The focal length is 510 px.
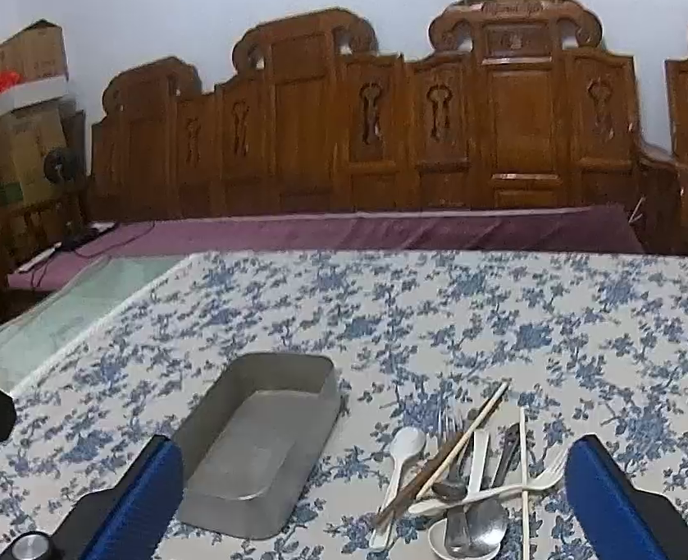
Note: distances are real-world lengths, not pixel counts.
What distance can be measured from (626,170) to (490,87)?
46.5cm

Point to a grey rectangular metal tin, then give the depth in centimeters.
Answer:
(259,451), 48.0 centimeters

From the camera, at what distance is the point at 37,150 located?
1821 millimetres

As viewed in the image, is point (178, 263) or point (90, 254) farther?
point (90, 254)

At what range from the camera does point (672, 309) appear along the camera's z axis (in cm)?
59.7

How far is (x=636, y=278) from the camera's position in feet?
2.28

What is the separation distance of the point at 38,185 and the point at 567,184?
197.9 cm

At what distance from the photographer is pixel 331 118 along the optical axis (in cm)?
158.4

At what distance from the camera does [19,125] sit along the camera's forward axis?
5.707 feet

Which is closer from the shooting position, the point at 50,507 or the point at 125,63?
the point at 50,507

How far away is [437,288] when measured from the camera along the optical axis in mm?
762

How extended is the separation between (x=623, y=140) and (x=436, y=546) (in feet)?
4.32

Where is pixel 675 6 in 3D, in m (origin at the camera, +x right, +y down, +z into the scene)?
(0.961, -0.832, 1.100)

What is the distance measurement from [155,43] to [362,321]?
1679mm

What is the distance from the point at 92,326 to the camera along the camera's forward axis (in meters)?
0.82

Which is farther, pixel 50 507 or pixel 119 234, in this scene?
pixel 119 234

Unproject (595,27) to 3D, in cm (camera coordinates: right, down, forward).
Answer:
(71.8, -74.9, 121.0)

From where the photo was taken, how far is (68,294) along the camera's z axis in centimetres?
100.1
